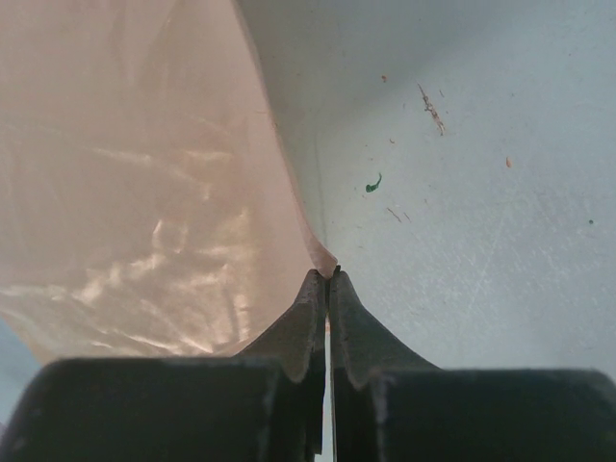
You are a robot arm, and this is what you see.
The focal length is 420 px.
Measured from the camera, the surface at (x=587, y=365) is 20 centimetres away.
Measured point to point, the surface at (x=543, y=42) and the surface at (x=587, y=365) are 16 centimetres apart.
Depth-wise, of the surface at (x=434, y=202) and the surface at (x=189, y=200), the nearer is the surface at (x=434, y=202).
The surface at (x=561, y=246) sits 18 centimetres from the camera.
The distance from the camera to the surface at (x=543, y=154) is 17 centimetres.
